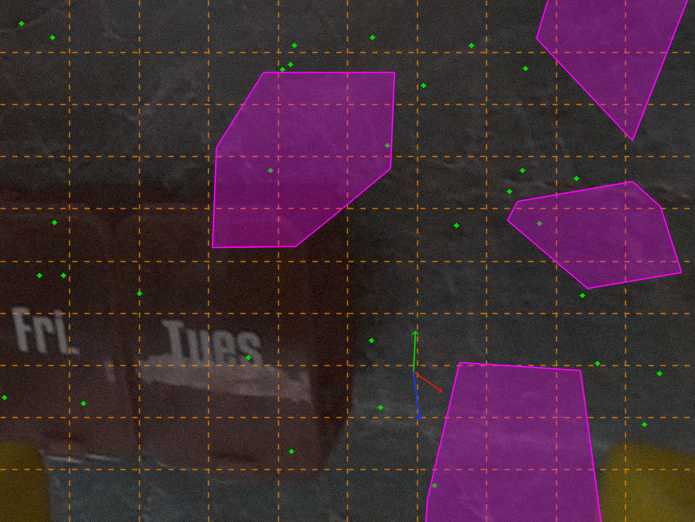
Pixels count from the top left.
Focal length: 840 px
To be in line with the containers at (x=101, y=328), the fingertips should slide 3.2 cm left.
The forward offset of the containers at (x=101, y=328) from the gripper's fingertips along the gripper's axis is 2.9 cm.
